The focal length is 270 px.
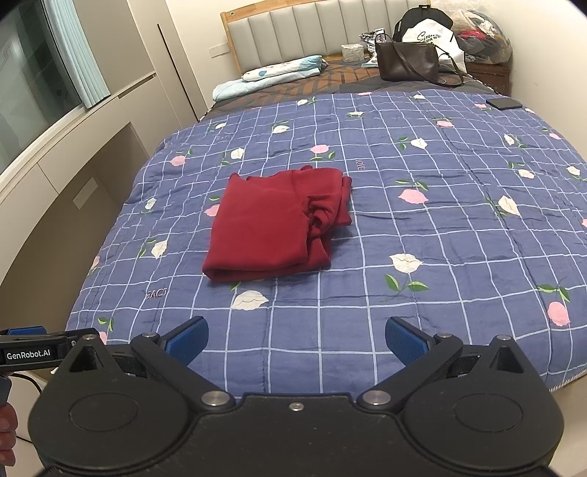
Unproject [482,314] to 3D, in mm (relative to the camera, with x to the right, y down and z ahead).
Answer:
(261, 87, 315)

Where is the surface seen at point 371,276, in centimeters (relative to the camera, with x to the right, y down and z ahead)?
(11.1, 3.6, 40.1)

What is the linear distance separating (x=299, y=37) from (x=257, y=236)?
180.4 centimetres

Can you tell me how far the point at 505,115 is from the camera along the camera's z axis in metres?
0.646

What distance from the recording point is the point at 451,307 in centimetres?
33.6

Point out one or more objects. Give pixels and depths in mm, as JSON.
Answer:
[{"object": "brown handbag", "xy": [409, 61], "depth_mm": 965}, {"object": "dark phone", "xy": [503, 103], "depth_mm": 692}]

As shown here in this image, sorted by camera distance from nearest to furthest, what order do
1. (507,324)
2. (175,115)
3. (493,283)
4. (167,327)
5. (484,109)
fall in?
1. (507,324)
2. (493,283)
3. (167,327)
4. (484,109)
5. (175,115)

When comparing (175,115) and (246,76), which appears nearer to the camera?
(246,76)

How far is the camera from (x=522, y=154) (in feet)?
1.688

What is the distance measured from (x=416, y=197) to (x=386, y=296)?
232 millimetres

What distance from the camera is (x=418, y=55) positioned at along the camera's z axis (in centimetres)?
94.2

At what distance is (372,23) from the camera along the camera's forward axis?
1.347 meters

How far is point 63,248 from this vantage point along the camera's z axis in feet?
4.024

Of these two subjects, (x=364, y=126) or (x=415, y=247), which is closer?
(x=415, y=247)

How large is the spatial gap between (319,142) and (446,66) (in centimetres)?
101.0

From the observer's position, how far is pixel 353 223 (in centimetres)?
48.6

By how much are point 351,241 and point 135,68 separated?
6.563ft

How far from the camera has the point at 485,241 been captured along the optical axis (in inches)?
15.37
